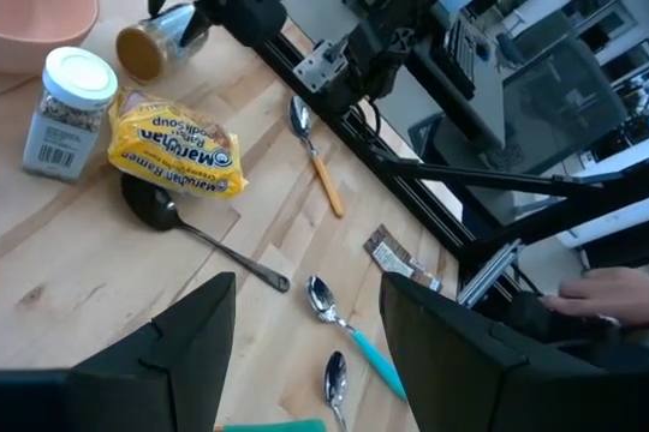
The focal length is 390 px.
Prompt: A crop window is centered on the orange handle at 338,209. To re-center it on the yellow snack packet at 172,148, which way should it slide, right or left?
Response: left

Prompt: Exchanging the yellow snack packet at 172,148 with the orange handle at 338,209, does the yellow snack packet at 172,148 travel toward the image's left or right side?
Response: right

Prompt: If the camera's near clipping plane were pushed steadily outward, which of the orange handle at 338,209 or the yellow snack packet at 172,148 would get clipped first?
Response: the yellow snack packet

